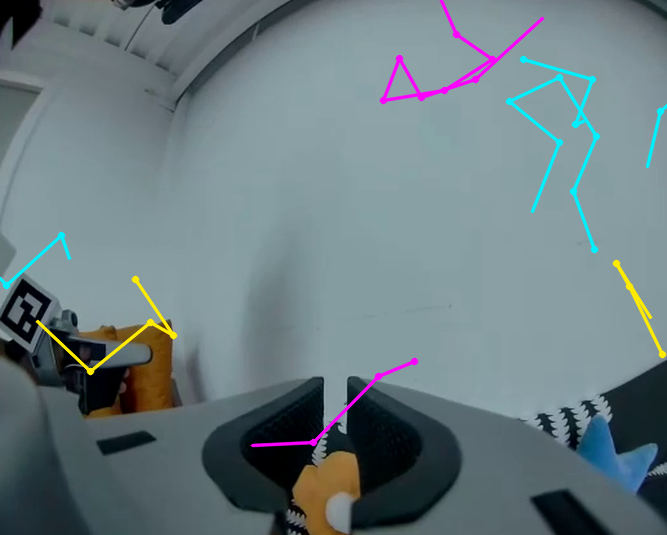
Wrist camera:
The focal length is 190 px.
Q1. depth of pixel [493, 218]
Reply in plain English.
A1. From the viewpoint of this photo, pixel [493, 218] is 33.7 cm away.

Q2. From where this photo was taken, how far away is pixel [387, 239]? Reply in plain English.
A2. The range from the camera to pixel [387, 239] is 43.4 cm.

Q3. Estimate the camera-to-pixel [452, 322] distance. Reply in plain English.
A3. The depth of pixel [452, 322] is 35.9 cm.

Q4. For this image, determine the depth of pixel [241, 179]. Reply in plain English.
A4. Pixel [241, 179] is at a depth of 67.4 cm.

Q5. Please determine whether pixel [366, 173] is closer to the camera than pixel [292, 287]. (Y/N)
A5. Y.

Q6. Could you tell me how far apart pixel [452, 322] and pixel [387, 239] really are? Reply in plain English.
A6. The straight-line distance between pixel [452, 322] and pixel [387, 239] is 22.9 cm.

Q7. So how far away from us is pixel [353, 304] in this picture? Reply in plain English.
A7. The camera sees pixel [353, 304] at a depth of 45.8 cm.

